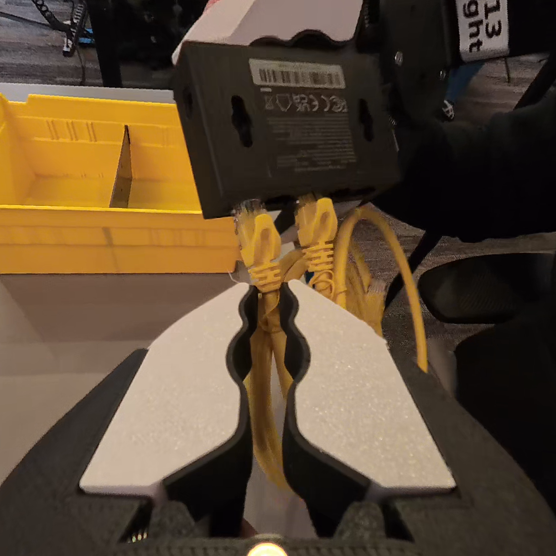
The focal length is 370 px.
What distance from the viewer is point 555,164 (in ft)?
1.120

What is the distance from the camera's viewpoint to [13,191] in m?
0.461

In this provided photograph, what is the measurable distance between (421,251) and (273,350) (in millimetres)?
746

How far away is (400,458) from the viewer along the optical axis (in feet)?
0.211

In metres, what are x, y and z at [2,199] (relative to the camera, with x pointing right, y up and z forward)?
(-0.320, 0.088, 0.432)

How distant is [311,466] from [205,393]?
0.090 feet

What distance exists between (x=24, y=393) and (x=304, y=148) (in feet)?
1.102

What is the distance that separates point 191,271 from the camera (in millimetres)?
437

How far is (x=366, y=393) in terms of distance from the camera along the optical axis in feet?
0.259

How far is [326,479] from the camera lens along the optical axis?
6.4 cm

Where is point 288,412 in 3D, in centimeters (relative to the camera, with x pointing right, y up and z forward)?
(0.2, -2.8, 7.4)

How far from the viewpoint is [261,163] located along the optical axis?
13.1cm

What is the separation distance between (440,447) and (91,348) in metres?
0.366

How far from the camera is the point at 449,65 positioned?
0.217 metres

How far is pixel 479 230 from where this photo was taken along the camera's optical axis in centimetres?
39.9

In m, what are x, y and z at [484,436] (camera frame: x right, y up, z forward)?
(0.040, -0.031, 0.069)
